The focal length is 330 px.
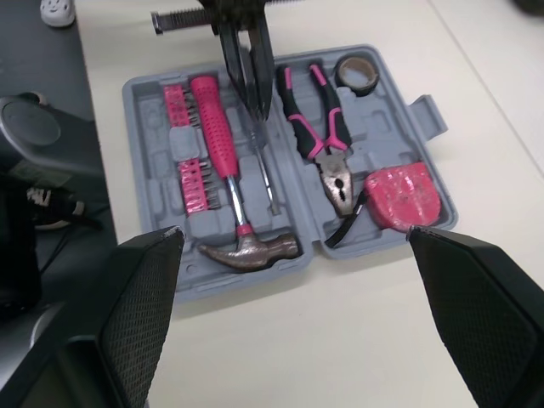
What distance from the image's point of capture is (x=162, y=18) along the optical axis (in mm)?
232

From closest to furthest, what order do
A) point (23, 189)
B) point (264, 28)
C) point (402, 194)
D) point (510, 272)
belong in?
point (510, 272), point (264, 28), point (402, 194), point (23, 189)

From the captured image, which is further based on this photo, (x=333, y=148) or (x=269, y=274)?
(x=333, y=148)

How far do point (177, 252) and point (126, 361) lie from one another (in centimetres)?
3.8

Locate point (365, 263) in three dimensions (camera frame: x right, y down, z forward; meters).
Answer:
(0.075, 0.046, 0.266)

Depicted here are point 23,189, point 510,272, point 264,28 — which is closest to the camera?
point 510,272

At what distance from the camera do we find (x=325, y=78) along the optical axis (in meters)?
0.311

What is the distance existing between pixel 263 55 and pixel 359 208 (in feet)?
0.457

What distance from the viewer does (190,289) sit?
23.1 cm

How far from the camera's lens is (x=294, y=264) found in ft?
0.794

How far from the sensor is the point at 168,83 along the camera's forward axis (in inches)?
11.58

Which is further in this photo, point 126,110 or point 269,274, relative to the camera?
point 126,110

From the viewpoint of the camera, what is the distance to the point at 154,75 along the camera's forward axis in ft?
0.968

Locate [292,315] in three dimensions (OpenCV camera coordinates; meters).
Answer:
(0.015, 0.081, 0.246)

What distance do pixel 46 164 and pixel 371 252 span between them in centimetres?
34.6

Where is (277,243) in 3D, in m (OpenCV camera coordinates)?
(0.004, 0.028, 0.250)

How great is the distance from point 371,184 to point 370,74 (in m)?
0.124

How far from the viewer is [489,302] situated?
6.6 centimetres

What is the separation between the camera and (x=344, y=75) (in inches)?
12.78

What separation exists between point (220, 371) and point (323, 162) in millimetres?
179

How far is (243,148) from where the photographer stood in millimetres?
285

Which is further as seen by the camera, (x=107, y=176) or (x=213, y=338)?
(x=107, y=176)

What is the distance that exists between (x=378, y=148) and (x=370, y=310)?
14.1 centimetres
